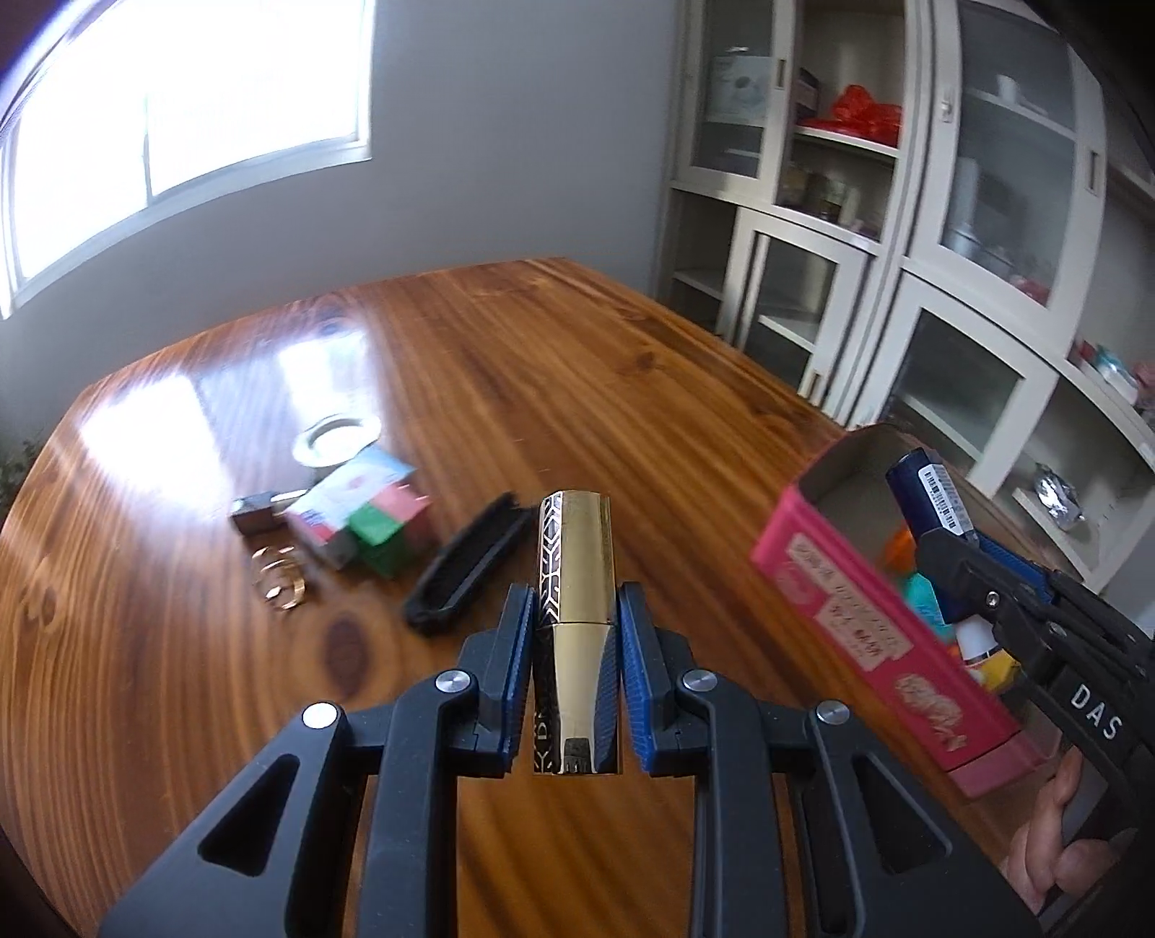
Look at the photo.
> Sorting items by how far they are from the camera, closest first, does the bottle located at (927, 497) come after the white round lid?
No.
> Splitting the image with a vertical line between the bottle located at (927, 497) and the white round lid, is the white round lid in the right or left part?
Left.
> If a detector's box slid from the white round lid onto the bottle located at (927, 497) by mistake, did it slide right or left?
Right.
> If a printed copy of the photo were rotated by 180 degrees once, where would the pink box located at (866, 620) be, left or right?
Left.
> If the bottle located at (927, 497) and the white round lid swapped places, would the bottle located at (927, 497) look smaller to the camera afterward?
Yes.
> Panning which way, right or left, would be a mistake if you want the pink box located at (866, 620) centred in the shot?
Left.
